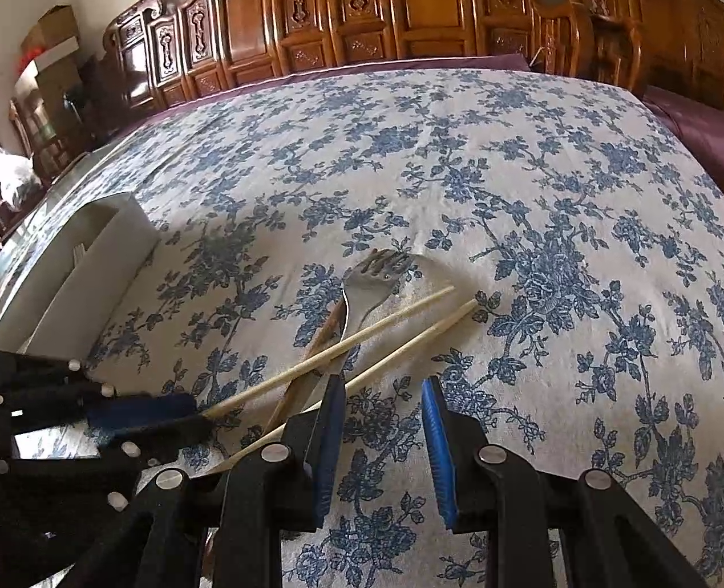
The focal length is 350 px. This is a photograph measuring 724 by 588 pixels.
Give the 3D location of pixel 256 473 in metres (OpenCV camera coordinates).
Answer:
(-0.023, 0.038, 0.066)

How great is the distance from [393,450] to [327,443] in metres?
0.07

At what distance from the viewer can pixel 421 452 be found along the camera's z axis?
0.14 m

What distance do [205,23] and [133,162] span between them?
107.3cm

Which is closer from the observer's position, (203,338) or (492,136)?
(203,338)

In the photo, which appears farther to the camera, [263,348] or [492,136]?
[492,136]

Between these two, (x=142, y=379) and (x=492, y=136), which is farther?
(x=492, y=136)

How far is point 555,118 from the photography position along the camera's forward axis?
31.7 centimetres

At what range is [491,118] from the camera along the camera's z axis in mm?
328

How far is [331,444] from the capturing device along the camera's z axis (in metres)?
0.09

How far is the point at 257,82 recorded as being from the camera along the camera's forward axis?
1117mm

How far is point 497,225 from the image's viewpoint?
217mm

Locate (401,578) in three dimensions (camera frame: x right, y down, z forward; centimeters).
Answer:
(1.3, 11.1, 10.3)

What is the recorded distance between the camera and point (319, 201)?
26.8cm

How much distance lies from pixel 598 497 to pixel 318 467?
0.07 metres

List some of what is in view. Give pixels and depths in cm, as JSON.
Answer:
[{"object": "bench", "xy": [585, 213], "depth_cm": 21.0}, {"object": "metal fork", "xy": [371, 282], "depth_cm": 20.0}, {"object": "white tray", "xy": [100, 259], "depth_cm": 22.2}]

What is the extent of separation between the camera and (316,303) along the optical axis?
202 mm

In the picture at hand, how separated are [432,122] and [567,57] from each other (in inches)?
19.31
